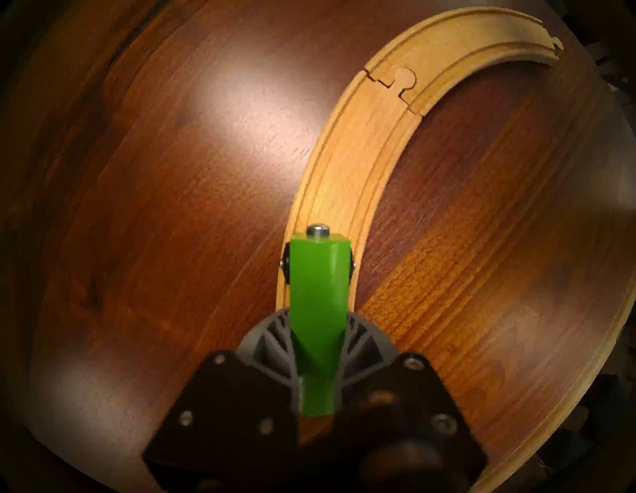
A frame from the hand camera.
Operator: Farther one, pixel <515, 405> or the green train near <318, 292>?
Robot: The more distant is pixel <515, 405>.
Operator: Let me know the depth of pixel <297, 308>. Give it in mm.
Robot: 99mm.
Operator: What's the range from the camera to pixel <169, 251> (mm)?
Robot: It's roughly 128mm from the lens.
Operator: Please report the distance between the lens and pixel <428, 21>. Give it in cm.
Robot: 10.8cm or so.
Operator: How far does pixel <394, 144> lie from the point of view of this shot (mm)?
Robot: It's roughly 117mm from the lens.
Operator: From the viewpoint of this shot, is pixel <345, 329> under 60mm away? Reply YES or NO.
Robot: NO.
